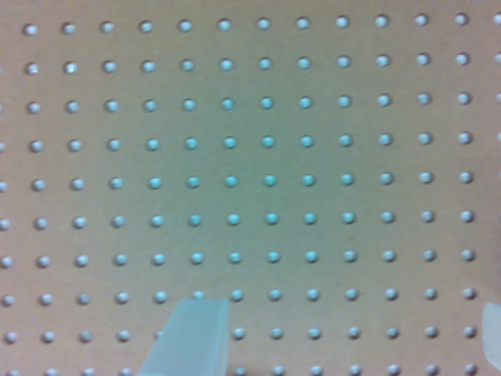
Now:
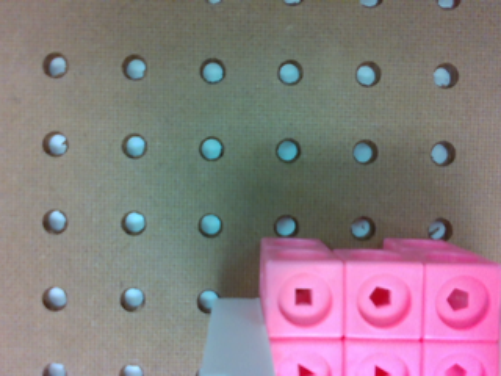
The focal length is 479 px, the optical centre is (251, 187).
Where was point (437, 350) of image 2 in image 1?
out of view
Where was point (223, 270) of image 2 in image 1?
out of view
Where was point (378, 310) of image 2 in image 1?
out of view
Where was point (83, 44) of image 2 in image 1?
[133, 324]
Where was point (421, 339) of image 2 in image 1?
out of view
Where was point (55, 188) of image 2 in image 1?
out of view
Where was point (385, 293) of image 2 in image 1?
out of view
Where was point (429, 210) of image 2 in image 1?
out of view
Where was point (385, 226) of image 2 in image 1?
out of view
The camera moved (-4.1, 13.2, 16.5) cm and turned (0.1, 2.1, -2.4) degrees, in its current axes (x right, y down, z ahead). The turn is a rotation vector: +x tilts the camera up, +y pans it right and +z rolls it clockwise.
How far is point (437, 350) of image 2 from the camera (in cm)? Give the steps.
In image 1: out of view, so can't triangulate
Estimated depth ≈ 11.7 cm
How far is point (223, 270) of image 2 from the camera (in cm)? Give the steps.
In image 1: out of view, so can't triangulate
Estimated depth ≈ 15.4 cm
